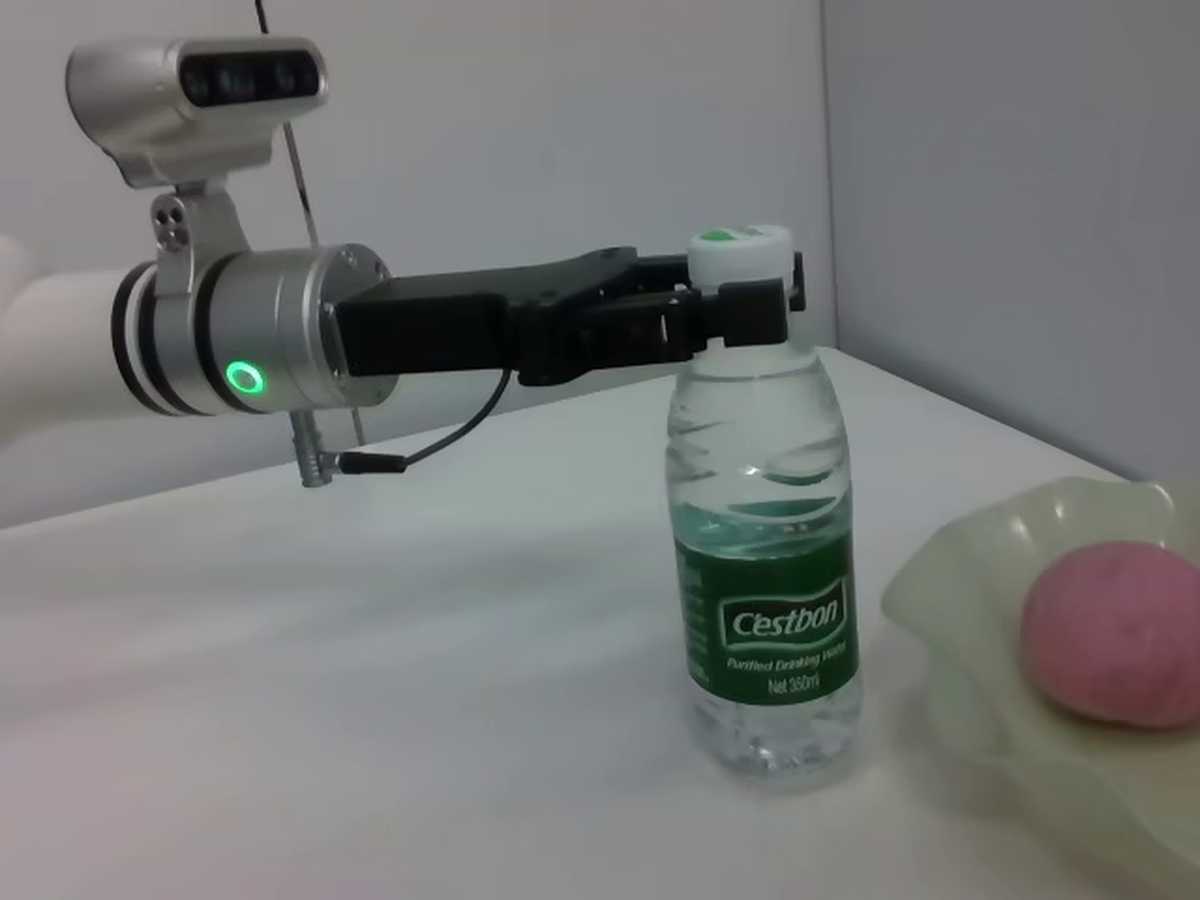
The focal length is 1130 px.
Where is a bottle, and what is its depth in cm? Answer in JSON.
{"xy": [756, 450], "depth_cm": 34.8}
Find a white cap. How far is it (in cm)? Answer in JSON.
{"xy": [756, 252], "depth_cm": 33.4}
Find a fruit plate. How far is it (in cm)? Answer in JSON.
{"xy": [1114, 792], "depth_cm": 30.2}
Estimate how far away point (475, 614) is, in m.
0.512
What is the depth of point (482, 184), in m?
0.754
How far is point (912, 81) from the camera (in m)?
0.699
